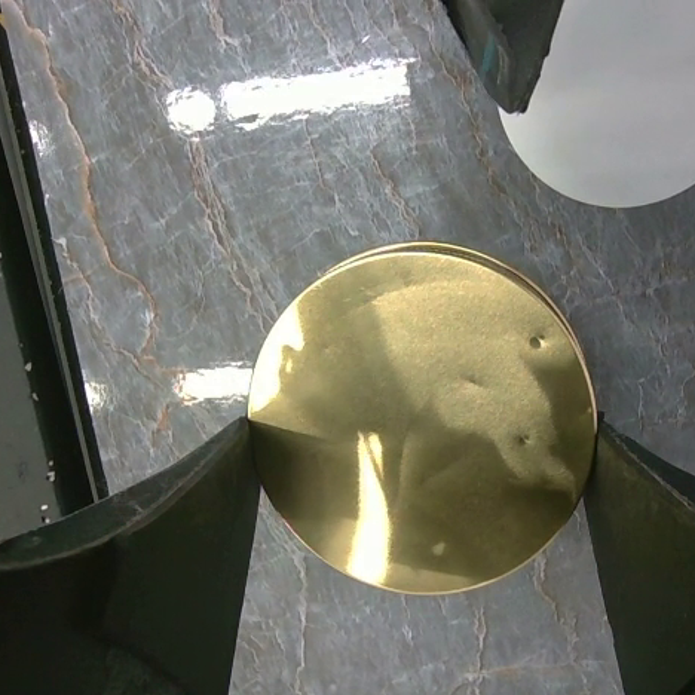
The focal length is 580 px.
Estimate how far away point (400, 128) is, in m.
0.189
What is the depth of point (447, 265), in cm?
12.6
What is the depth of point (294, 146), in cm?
19.3
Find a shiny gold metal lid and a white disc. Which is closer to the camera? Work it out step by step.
Shiny gold metal lid: at (423, 415), depth: about 13.1 cm
White disc: at (648, 85), depth: about 18.0 cm
Compare the depths: 13.1 < 18.0
Answer: shiny gold metal lid
